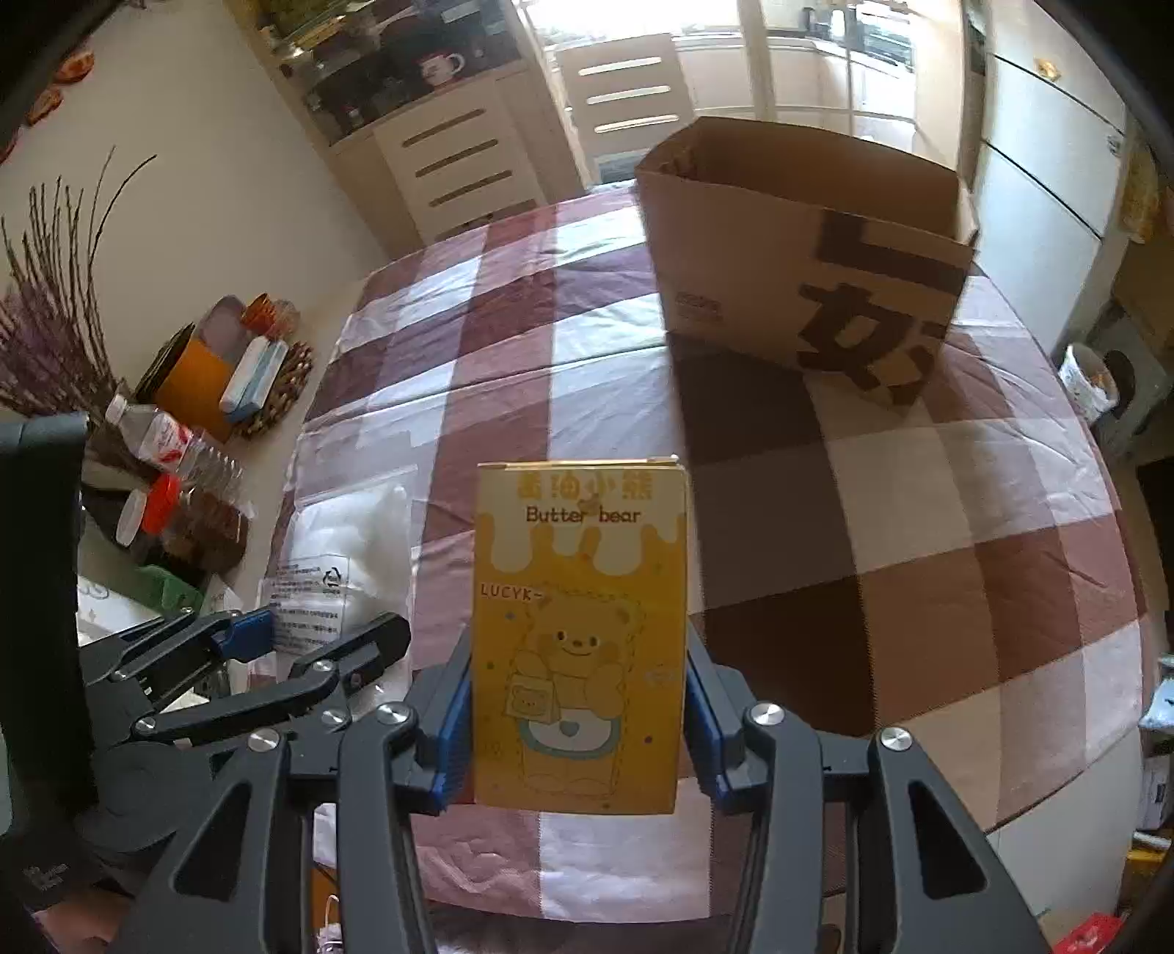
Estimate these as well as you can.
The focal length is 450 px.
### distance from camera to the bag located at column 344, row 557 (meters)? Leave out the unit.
0.149

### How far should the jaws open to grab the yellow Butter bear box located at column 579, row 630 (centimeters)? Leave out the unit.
4.6

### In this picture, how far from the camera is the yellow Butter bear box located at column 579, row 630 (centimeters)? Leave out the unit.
9.1

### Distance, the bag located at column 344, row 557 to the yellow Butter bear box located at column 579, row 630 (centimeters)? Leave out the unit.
10.3

